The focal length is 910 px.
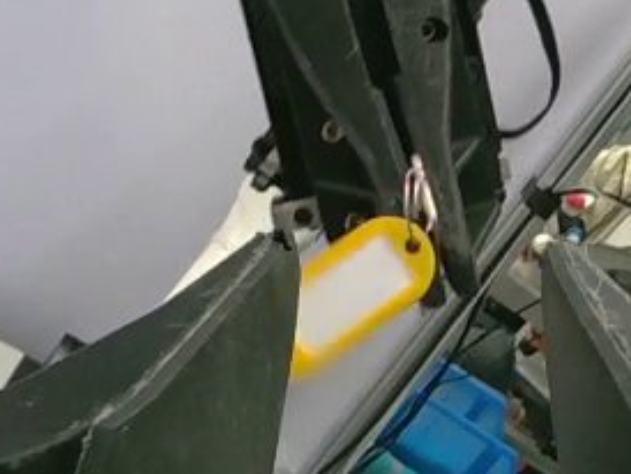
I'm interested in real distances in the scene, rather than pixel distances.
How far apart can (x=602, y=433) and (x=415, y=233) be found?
126 millimetres

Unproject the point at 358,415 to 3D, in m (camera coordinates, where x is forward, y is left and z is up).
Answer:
(0.949, -0.046, -0.181)

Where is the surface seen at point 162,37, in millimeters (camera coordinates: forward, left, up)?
(837, 138, 182)

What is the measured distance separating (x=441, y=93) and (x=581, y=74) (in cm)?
64.6

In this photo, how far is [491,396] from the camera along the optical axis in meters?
1.318

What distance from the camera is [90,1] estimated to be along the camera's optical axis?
0.826 metres

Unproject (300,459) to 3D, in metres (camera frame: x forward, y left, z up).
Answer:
(0.980, 0.012, -0.230)

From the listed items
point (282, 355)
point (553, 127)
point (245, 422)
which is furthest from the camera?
point (553, 127)

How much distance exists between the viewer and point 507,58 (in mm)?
830

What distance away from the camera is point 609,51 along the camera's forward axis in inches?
32.74

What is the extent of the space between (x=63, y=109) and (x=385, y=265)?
707 millimetres

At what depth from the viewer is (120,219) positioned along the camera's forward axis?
90.0 cm

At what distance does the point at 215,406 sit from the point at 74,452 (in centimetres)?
3.5

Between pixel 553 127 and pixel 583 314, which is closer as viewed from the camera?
pixel 583 314

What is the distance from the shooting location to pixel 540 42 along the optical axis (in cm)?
82.5

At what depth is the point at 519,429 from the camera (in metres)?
1.532

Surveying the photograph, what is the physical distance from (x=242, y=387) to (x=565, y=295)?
0.138ft

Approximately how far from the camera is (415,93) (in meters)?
0.245

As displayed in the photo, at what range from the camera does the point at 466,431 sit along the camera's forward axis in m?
1.178

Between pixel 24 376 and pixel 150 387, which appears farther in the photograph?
pixel 24 376

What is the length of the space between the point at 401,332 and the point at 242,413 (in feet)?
2.696

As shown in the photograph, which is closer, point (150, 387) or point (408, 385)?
point (150, 387)

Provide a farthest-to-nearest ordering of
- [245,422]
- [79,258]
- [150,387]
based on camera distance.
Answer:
[79,258] → [245,422] → [150,387]
